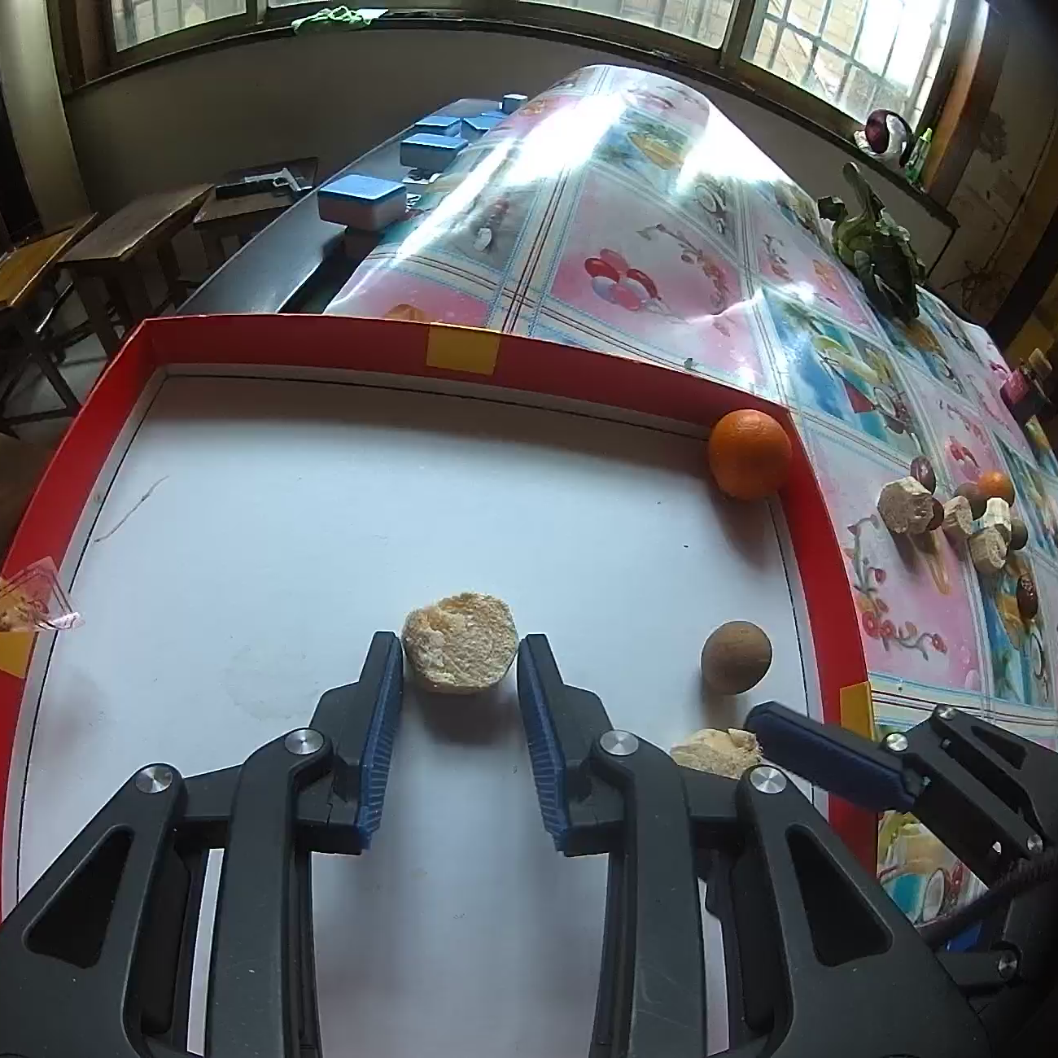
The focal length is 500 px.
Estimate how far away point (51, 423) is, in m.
1.074
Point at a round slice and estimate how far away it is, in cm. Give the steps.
Position in the image: (458, 642)
Edges: (449, 596), (473, 693)
Span in pixels = √((473 - 449)² + (693 - 596)²) = 100 px
Real span ≈ 2.4 cm
Depth = focal length × real span / span in pixels = 500 × 2.4 / 100 = 12.0 cm
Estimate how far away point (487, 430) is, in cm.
17.6
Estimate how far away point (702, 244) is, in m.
0.265
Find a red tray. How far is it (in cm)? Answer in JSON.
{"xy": [332, 352], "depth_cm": 17.1}
